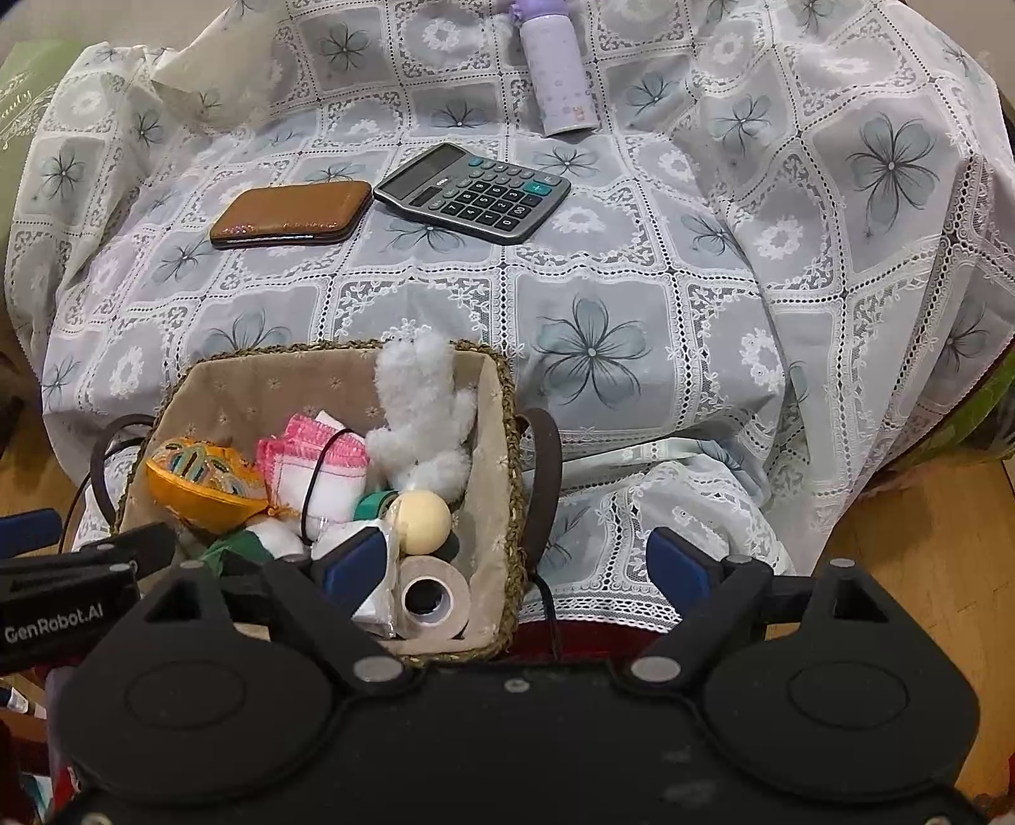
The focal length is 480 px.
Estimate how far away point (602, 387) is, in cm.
28.7
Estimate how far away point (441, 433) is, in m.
0.28
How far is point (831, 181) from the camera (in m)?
0.25
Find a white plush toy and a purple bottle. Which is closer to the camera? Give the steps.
White plush toy: at (420, 454), depth ≈ 27.9 cm
Purple bottle: at (555, 67), depth ≈ 41.4 cm
Depths: 27.9 < 41.4
Closer to the camera: white plush toy
